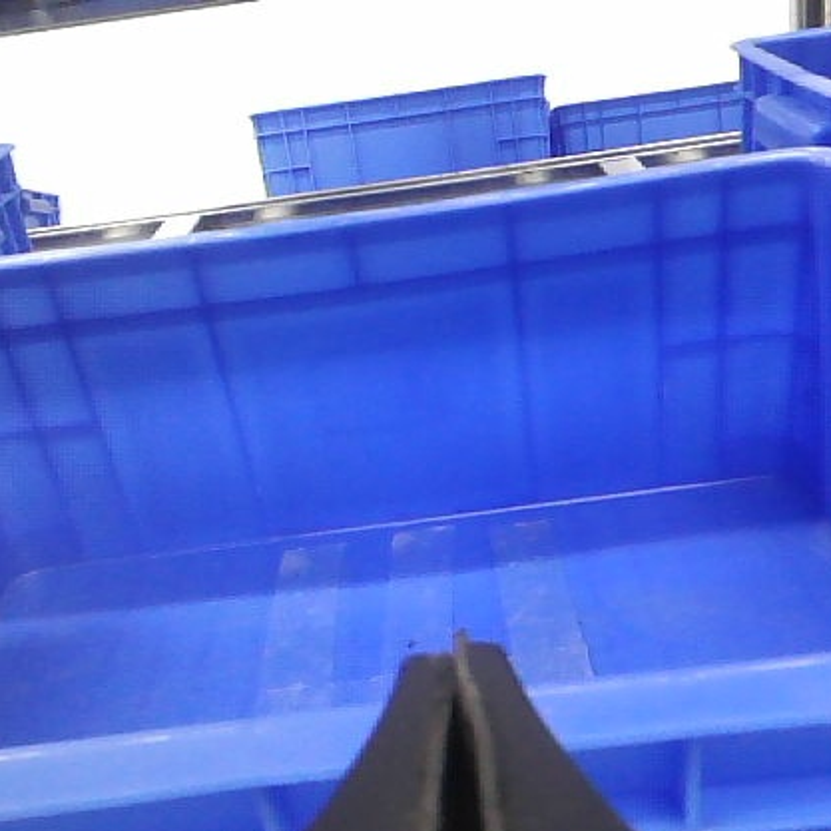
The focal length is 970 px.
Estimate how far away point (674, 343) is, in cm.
44.9
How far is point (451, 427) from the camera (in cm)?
46.4
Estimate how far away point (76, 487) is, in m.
0.472
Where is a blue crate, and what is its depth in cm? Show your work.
Pixel: (479, 124)
Edges: (262, 156), (546, 115)
Size in the image = sqrt((546 - 262)^2 + (156 - 115)^2) = 287 px
Physical size ≈ 38.9 cm
Distance from the camera = focal length * physical size / size in the image = 970 * 38.9 / 287 = 131.5 cm
